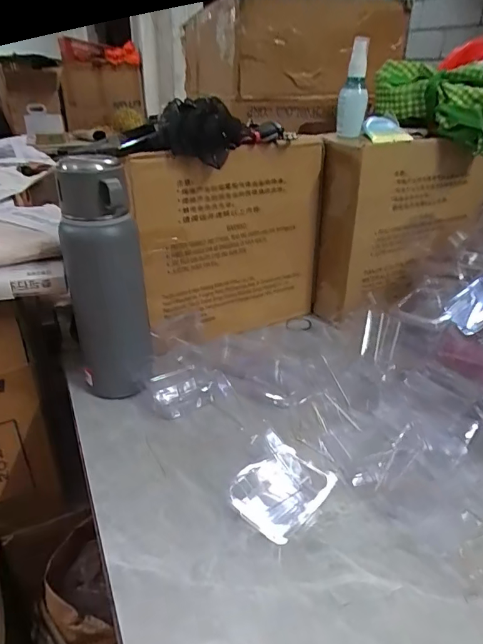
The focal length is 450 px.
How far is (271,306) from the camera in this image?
70.6 cm

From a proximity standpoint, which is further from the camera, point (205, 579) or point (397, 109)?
point (397, 109)

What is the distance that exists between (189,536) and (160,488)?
6.1 centimetres

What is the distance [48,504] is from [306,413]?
543 mm

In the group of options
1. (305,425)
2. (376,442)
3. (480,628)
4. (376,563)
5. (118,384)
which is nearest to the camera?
(480,628)

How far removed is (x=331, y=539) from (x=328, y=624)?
0.069 m

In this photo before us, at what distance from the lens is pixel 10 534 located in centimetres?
76.2

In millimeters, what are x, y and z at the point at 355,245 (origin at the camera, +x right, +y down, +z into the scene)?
(165, -111, 648)

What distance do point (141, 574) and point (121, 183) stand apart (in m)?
0.350

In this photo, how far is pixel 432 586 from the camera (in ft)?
1.156

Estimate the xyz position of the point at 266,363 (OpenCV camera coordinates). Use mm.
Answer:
(33, 56, 598)

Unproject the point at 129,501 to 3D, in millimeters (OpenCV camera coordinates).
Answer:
(-106, 171, 425)

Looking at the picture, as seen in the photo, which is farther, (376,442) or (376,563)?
(376,442)

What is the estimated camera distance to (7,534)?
760 mm

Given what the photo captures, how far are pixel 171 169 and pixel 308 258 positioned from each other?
0.263 m

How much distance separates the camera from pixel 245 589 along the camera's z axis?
1.147 feet

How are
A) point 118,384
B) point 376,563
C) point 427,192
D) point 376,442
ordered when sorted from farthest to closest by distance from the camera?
point 427,192 → point 118,384 → point 376,442 → point 376,563

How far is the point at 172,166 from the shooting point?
0.548 metres

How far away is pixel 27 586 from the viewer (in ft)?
2.524

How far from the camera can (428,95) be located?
0.642 m

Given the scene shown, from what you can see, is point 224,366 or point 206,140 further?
point 224,366

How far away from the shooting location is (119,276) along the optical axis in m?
0.545

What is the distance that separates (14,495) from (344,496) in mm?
599
